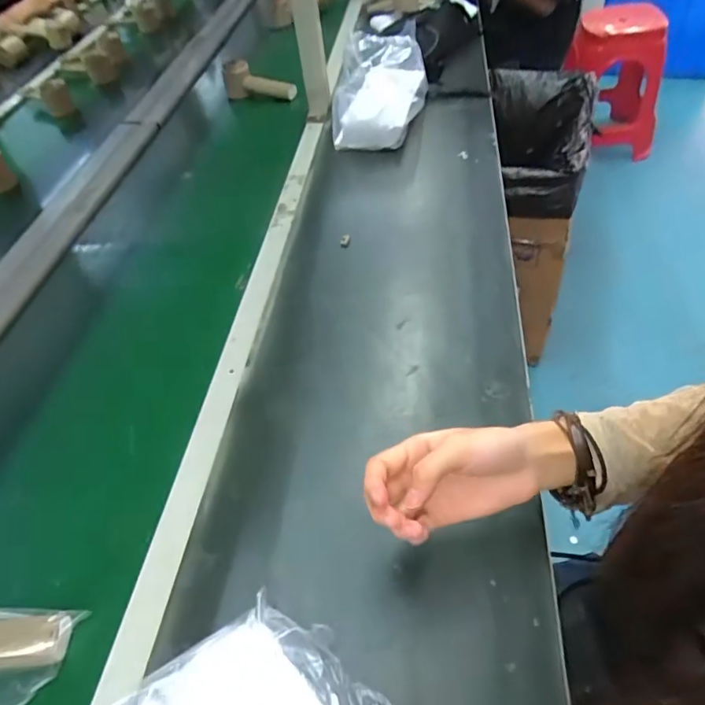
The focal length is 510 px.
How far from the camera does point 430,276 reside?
664 mm

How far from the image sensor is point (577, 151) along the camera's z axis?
3.450 ft

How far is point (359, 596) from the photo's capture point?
0.431 meters

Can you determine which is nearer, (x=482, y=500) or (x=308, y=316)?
(x=482, y=500)

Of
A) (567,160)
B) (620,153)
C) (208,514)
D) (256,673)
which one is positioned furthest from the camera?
(620,153)

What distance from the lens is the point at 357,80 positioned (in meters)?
0.873

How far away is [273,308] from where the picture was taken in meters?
0.634

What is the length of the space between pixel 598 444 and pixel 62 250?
776 mm

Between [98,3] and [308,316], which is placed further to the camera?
[98,3]

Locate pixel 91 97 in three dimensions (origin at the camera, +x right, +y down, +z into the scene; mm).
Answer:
(-590, -576, 1160)

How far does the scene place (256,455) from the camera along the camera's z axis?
48.6 centimetres

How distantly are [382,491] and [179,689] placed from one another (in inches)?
8.33

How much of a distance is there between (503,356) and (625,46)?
1894 millimetres

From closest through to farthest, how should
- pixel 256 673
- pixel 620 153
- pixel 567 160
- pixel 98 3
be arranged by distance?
pixel 256 673
pixel 567 160
pixel 98 3
pixel 620 153

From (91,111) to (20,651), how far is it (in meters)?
1.196

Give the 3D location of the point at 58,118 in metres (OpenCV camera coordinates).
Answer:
(-0.596, -0.475, 1.041)

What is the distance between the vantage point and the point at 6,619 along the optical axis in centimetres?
39.2

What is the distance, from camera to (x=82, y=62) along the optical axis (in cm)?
105.6

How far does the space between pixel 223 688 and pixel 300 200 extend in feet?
2.046

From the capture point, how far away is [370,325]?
24.00 inches

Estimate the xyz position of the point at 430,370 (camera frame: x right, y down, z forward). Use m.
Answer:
(0.084, 0.019, 0.555)

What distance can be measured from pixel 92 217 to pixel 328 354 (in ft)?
1.699
